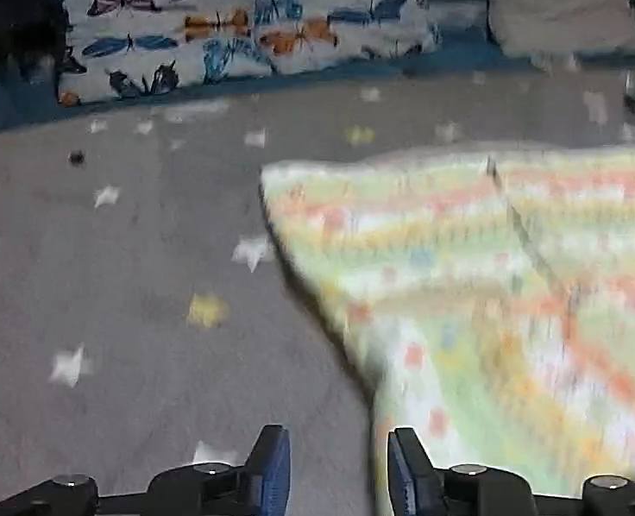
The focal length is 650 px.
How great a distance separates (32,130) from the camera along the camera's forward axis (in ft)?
1.905

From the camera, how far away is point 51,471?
244 mm

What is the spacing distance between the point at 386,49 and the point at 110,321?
1.753 m

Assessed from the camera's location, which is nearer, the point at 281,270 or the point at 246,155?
the point at 281,270

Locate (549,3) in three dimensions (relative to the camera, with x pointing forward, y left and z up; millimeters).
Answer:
(2039, -802, 899)

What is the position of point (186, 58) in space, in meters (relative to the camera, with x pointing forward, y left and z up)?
(1.716, 0.364, 0.557)

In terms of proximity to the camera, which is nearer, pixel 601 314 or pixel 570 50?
pixel 601 314

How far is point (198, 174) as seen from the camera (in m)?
0.475

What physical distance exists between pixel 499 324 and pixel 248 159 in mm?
262

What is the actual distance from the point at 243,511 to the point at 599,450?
166 mm

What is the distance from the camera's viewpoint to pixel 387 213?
41.5cm

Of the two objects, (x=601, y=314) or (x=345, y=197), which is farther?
(x=345, y=197)

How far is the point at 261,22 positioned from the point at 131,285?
1651mm

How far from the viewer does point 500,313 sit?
0.322m

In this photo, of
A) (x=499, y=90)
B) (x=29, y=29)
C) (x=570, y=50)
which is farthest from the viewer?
(x=570, y=50)

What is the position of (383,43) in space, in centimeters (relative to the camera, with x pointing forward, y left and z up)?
(191.3, -20.0, 66.3)

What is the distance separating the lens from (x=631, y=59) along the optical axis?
6.368ft

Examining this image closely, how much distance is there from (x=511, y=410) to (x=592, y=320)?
3.40 inches

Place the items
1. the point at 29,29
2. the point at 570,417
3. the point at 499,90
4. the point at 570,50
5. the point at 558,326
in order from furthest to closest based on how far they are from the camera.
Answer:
the point at 570,50 > the point at 29,29 > the point at 499,90 > the point at 558,326 > the point at 570,417

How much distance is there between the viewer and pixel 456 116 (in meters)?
0.566

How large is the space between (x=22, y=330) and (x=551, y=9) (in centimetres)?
217.3

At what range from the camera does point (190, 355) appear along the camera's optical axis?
0.306m

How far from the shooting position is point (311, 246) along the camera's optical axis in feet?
1.231
